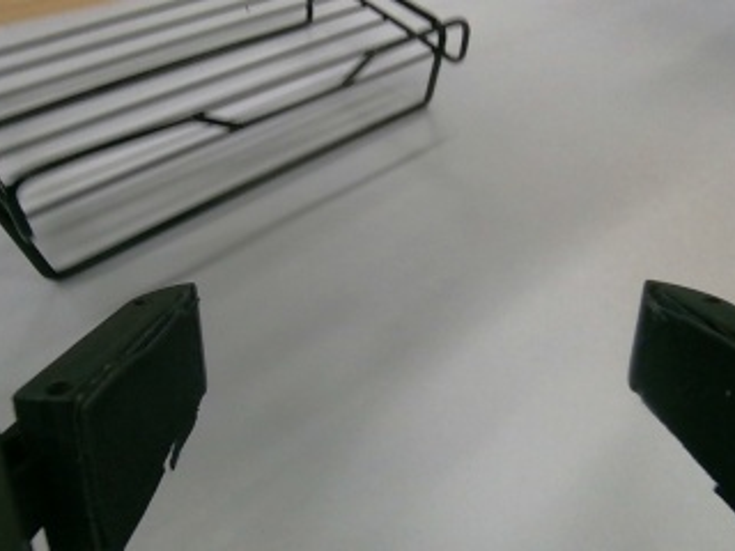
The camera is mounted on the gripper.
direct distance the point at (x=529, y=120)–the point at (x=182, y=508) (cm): 24
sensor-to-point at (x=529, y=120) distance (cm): 27
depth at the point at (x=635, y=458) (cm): 16
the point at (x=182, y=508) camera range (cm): 14
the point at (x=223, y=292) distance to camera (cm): 19
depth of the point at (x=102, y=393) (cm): 6
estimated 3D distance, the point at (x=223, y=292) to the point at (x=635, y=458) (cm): 15
